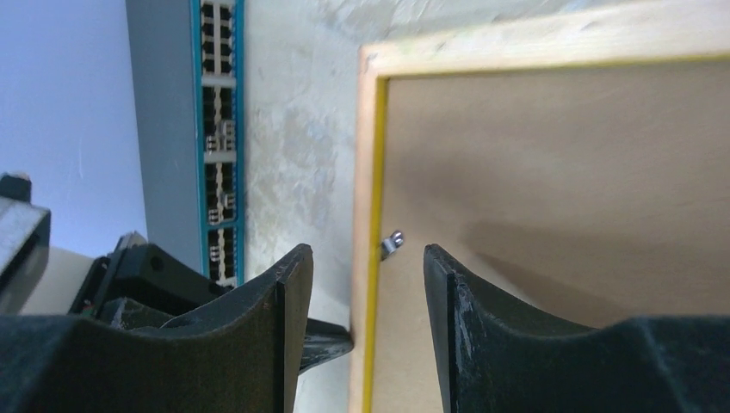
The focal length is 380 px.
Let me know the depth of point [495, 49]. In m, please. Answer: Point [495, 49] sits about 0.139 m away.
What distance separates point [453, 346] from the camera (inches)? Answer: Close to 3.8 in.
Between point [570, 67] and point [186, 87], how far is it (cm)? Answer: Just about 31.7 cm.
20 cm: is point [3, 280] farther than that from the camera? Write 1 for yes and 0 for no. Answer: 0
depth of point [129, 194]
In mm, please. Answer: 568 mm from the camera.
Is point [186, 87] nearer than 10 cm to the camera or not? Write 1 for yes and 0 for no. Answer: 0
